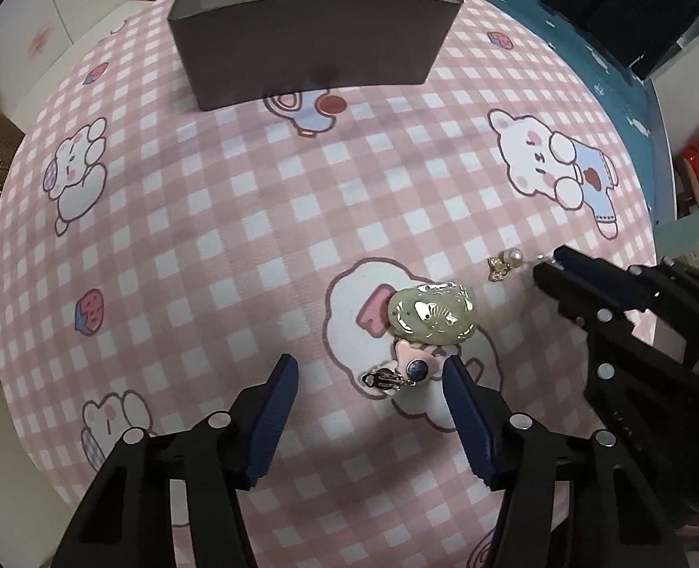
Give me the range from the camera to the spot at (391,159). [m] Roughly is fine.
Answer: It's roughly 0.15 m from the lens.
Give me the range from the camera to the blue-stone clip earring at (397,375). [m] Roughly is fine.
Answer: It's roughly 0.13 m from the lens.
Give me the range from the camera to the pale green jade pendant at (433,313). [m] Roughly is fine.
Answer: It's roughly 0.13 m from the lens.
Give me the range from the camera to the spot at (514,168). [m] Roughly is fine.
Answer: It's roughly 0.16 m from the lens.
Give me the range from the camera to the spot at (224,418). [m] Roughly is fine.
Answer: It's roughly 0.08 m from the lens.
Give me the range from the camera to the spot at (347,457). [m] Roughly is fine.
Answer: It's roughly 0.12 m from the lens.
